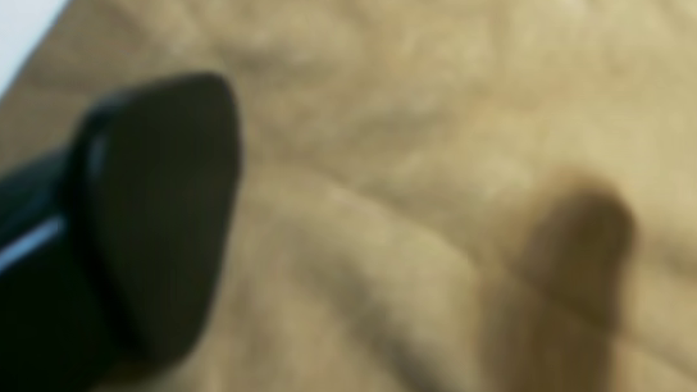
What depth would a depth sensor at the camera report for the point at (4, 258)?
0.070 metres

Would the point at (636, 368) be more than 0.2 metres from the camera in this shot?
no

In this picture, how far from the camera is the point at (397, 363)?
0.120 metres

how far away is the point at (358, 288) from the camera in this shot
0.121 metres

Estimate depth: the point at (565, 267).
0.127 metres

